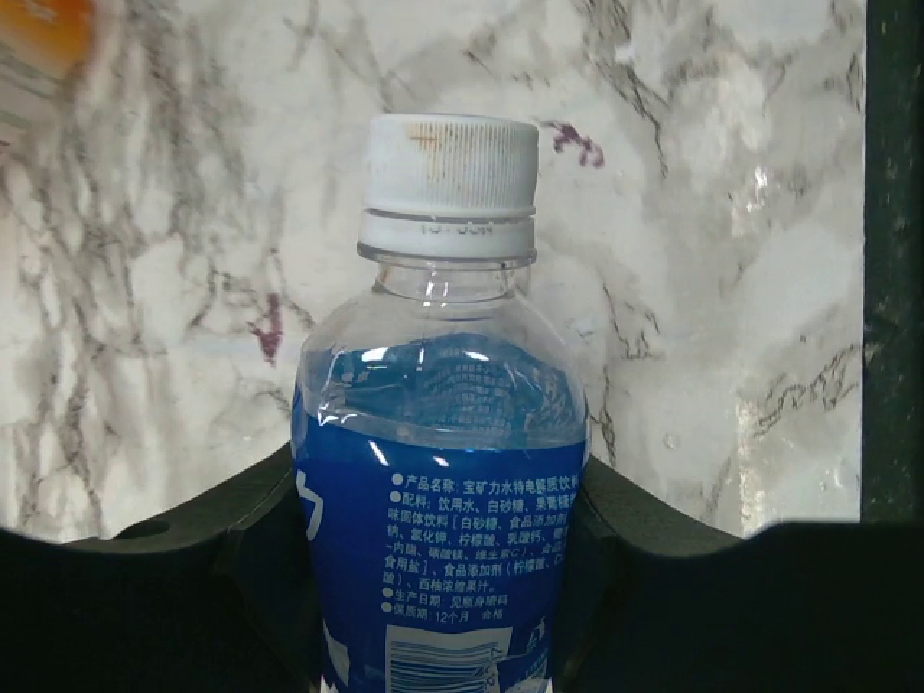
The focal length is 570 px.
Would the test x < width / 2 evaluate to true for the orange bottle at [46, 35]?
[a] no [b] yes
Answer: [b] yes
Looking from the camera, on which side of the white cap at [456, 173] would you find the orange bottle at [46, 35], left or right?
[a] left [b] right
Answer: [a] left
